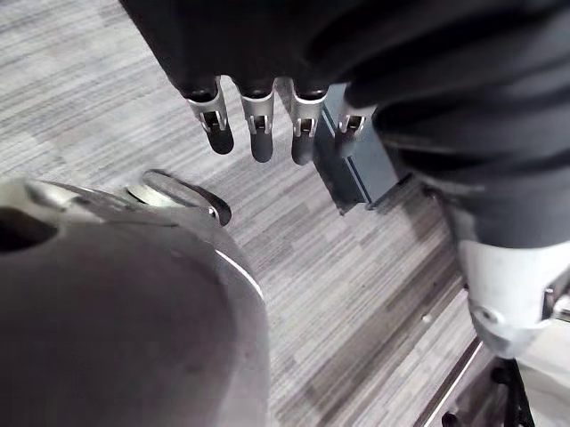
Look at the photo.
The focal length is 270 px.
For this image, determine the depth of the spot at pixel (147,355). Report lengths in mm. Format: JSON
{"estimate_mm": 96}

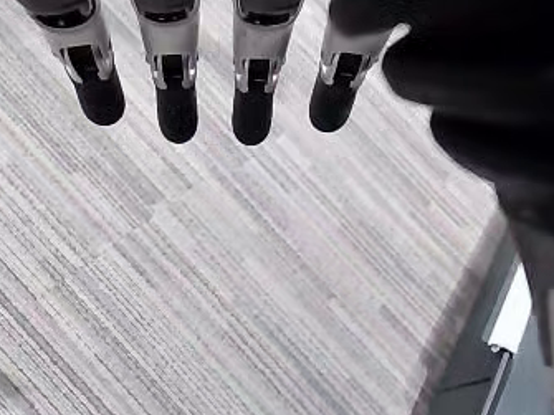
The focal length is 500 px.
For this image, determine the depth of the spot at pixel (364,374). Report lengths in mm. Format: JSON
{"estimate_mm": 676}

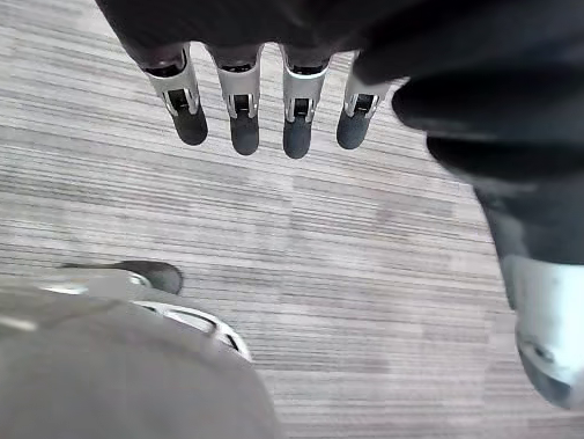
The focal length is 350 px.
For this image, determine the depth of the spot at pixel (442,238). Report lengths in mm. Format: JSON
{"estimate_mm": 718}

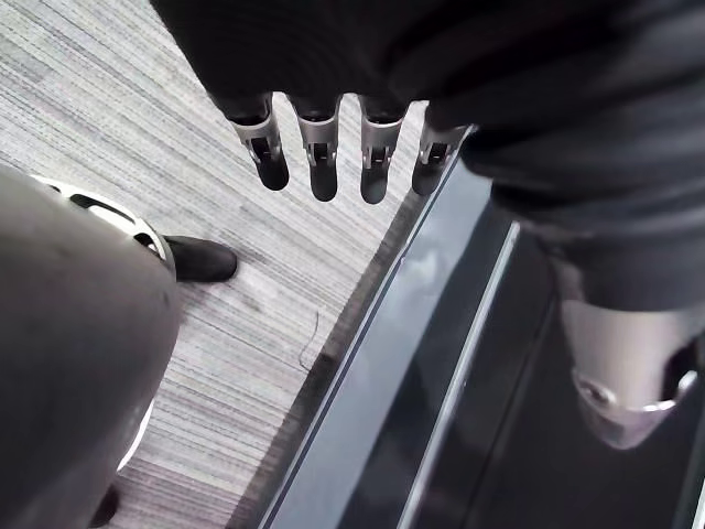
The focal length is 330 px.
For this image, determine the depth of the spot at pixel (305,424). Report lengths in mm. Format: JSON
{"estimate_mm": 470}

